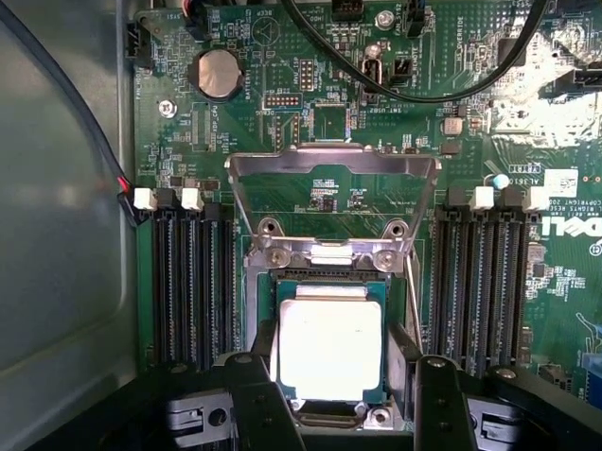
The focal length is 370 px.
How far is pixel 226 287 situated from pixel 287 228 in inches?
1.52

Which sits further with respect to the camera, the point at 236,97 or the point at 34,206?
the point at 236,97

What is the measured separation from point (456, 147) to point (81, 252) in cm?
15.6

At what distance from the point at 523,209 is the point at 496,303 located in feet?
0.137

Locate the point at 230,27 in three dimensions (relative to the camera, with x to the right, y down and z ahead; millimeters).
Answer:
(-31, -86, 163)

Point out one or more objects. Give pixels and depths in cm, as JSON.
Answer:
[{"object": "cpu", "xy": [330, 349], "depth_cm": 14.7}]

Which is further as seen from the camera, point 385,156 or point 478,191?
point 478,191

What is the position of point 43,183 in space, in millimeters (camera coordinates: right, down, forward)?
(-85, -14, 121)

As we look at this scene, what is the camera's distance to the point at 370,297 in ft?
0.499

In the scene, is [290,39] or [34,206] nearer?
[34,206]

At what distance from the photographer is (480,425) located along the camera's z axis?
0.092 meters

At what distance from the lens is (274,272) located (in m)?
0.164

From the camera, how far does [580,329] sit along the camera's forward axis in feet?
0.515

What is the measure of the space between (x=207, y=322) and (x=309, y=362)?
0.171 ft

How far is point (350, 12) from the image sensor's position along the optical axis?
0.504ft

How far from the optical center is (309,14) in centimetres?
15.9

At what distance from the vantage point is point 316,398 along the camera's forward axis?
0.498 feet

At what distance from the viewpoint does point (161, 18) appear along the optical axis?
165 millimetres
